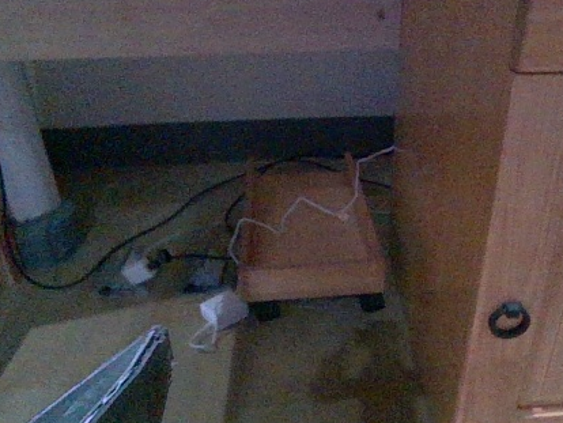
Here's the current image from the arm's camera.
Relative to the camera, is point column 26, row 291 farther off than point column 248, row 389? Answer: yep
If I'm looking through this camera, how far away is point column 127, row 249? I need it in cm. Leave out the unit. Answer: 121.1
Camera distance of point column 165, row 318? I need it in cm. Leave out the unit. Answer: 100.3
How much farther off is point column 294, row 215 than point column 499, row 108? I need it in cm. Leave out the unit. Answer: 74.1
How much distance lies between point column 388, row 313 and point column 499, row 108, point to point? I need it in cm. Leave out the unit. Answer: 60.4
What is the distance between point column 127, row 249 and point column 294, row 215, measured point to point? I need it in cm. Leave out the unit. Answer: 37.0
